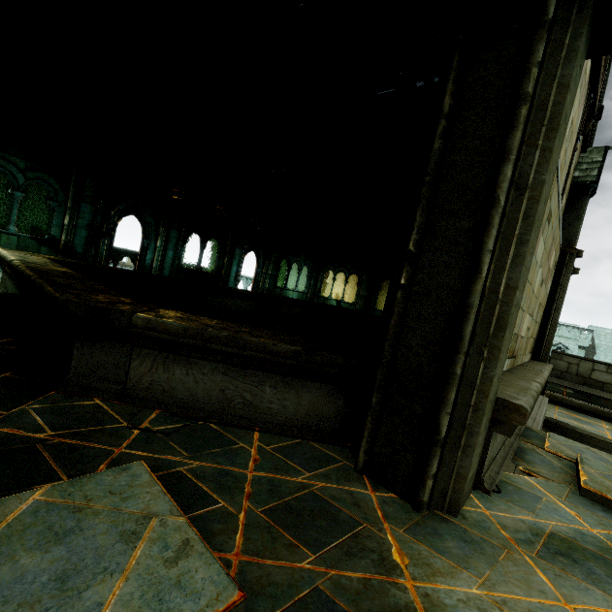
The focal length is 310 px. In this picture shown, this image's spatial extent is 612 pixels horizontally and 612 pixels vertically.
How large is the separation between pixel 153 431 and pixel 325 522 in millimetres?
1490

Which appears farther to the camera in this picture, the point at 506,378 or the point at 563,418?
the point at 563,418

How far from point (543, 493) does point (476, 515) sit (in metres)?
1.13

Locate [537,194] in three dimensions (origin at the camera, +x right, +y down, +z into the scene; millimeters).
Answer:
(1608, -771, 2155)

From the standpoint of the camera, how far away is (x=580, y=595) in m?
1.83

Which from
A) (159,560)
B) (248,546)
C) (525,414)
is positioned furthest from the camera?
(525,414)

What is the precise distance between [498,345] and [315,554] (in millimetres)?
1776

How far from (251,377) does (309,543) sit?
1.54m

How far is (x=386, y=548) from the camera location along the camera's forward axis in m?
1.86

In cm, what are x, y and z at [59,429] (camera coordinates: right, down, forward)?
(-181, 91, 227)

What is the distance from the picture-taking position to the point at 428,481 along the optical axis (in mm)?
2229

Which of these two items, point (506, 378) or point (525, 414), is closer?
point (525, 414)

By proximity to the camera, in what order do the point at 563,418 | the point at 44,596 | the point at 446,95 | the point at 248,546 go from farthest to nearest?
the point at 563,418
the point at 446,95
the point at 248,546
the point at 44,596

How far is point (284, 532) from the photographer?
70.7 inches

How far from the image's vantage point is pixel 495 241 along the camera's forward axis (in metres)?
2.19

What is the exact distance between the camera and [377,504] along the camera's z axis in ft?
7.37

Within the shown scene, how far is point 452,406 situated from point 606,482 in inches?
98.7

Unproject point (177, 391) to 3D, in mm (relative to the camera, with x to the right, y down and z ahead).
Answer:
(-1252, 832, 3010)

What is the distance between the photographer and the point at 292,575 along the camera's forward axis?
5.07ft

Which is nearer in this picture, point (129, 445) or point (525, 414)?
point (129, 445)

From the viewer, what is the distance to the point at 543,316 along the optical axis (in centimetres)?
823

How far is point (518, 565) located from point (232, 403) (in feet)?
7.97

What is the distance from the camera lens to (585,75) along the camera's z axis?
7.07 meters
